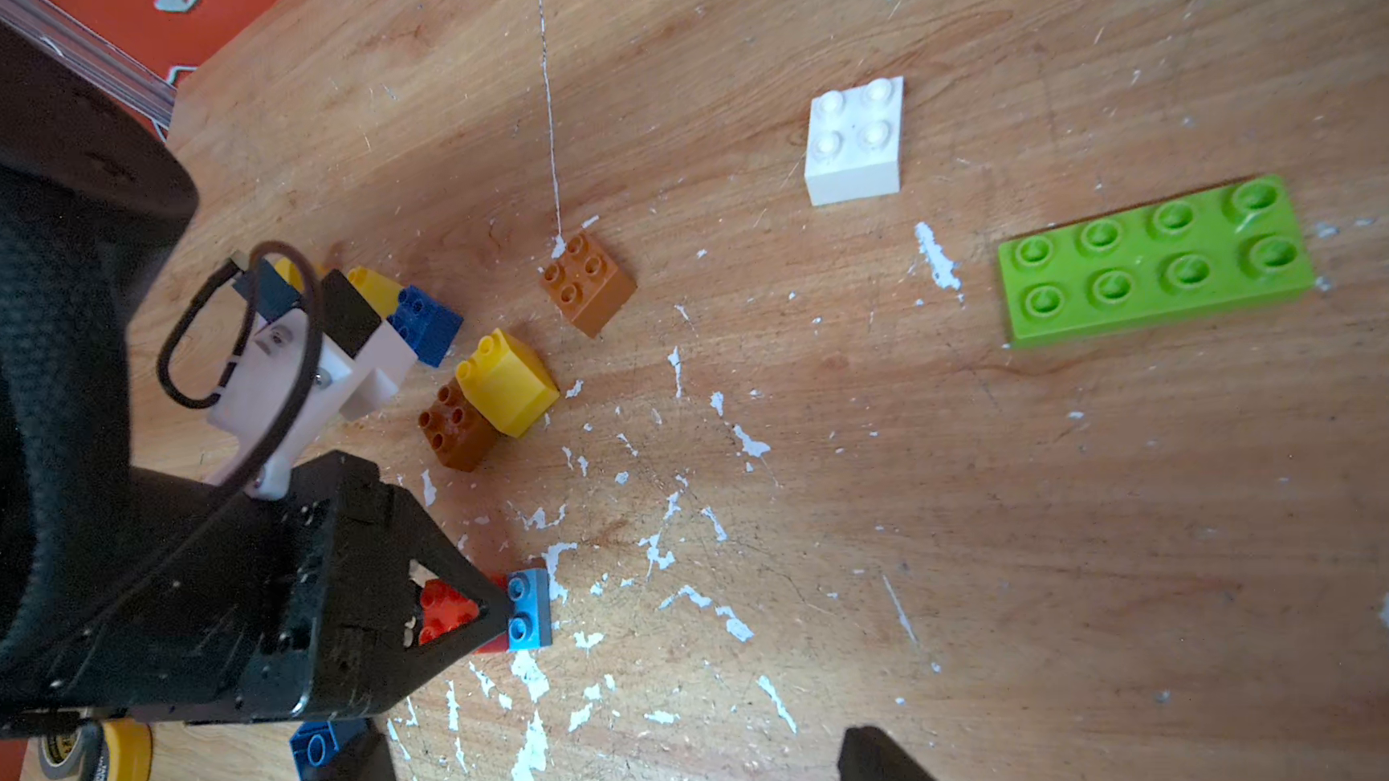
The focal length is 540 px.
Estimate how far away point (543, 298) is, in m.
0.284
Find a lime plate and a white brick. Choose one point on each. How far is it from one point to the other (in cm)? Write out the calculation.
Lime plate: pixel (1154, 261), depth ≈ 15.6 cm
White brick: pixel (853, 140), depth ≈ 19.8 cm
Gap in the image plane ≈ 8.8 cm
Depth gap = 19.8 - 15.6 = 4.2 cm
Total distance = √(gap in the image plane² + depth gap²) = √(8.8² + 4.2²) = 9.8 cm
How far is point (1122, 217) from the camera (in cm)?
16.1
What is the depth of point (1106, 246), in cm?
15.9
